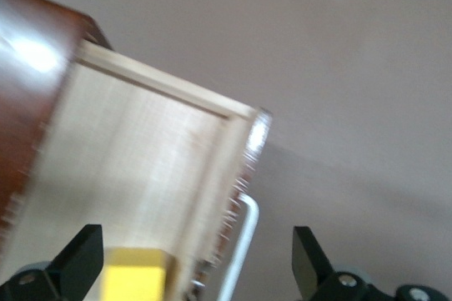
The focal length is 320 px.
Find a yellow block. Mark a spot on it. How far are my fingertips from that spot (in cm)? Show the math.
Where the fingertips would meet: pixel (197, 243), depth ≈ 16.4 cm
Yellow block: pixel (134, 271), depth ≈ 30.0 cm
Forward = object depth - fingertip depth = 30.0 - 16.4 = 13.6 cm
Right of the fingertips ≈ -6.7 cm
Down from the fingertips ≈ 7.8 cm
Straight-line distance = √(forward² + right² + down²) = √(13.6² + (-6.7)² + 7.8²) = 17.0 cm
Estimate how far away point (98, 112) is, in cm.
32.5
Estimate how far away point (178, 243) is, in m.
0.329
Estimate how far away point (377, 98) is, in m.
0.500
